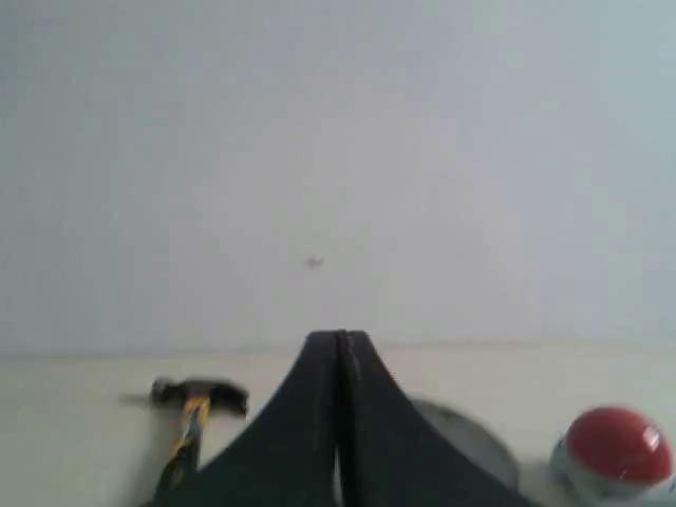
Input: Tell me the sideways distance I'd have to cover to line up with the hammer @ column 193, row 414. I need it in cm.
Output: 14.0 cm to the left.
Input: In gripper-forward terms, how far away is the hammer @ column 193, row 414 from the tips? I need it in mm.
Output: 312 mm.
